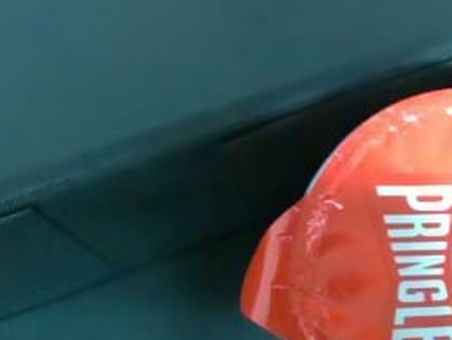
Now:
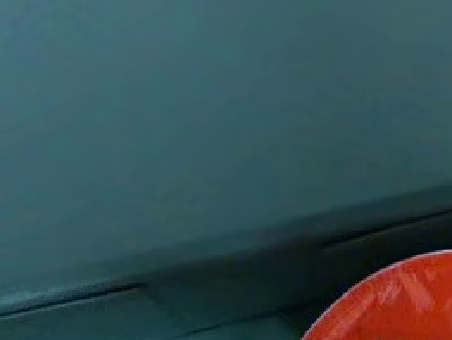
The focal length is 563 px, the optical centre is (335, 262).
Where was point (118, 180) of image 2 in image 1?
out of view
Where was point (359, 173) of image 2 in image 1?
[248, 66]
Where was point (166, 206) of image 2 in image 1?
[48, 123]
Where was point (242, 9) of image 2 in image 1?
out of view
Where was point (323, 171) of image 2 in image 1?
[210, 69]
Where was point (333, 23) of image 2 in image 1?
out of view
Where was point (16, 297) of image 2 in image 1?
out of view
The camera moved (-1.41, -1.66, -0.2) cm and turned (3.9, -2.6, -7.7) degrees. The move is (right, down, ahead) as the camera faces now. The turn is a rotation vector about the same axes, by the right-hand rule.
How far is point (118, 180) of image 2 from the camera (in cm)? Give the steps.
Same point in image 1: out of view, so can't triangulate
Estimated depth ≈ 13.3 cm
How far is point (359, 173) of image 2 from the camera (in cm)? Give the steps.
Same point in image 1: (248, 66)
Lens distortion: small
Corrected for the turn = (248, 66) rotated by (-3.9, 2.6, 7.7) degrees = (299, 101)
Parallax in y = 101 − 173 = -72 px
Pixels from centre = 101 − 262 = -161 px
Depth = (focal length × move down − pixels from centre × move ahead) ÷ parallax = (563 × (-1.66) − (-161) × (-0.2)) ÷ (-72) = (-934.58 − 32.2) ÷ (-72) = -966.78 ÷ (-72) = 13.4 cm
